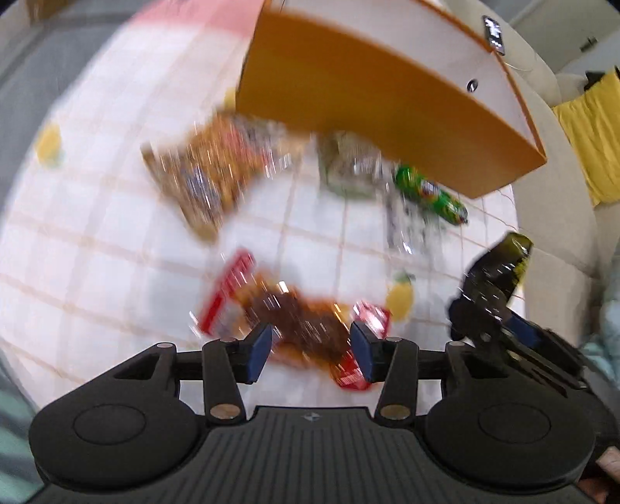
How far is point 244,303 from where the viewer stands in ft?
0.58

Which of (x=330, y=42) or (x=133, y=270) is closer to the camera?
(x=330, y=42)

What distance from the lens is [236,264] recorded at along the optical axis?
0.628 feet

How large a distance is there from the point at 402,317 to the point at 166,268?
0.19m

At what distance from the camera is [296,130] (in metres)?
0.23

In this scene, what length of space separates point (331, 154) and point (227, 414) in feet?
0.68

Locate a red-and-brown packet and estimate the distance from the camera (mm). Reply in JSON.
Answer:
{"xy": [295, 322], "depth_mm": 173}

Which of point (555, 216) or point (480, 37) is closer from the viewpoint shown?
point (480, 37)

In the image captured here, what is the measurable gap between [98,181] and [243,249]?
0.13m

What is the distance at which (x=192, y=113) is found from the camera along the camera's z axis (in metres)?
0.21

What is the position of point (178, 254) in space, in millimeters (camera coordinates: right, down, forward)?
(-91, -3, 184)

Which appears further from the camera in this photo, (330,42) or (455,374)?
(330,42)

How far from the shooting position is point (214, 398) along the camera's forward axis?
65 millimetres

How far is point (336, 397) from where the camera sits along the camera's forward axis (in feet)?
0.64

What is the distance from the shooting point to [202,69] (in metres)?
0.22

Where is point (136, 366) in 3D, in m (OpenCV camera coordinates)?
(-0.056, 0.034, 0.076)

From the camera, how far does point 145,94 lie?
0.639 feet

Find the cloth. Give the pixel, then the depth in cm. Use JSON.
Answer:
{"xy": [116, 240], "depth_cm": 16.8}

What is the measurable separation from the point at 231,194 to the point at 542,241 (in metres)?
0.50
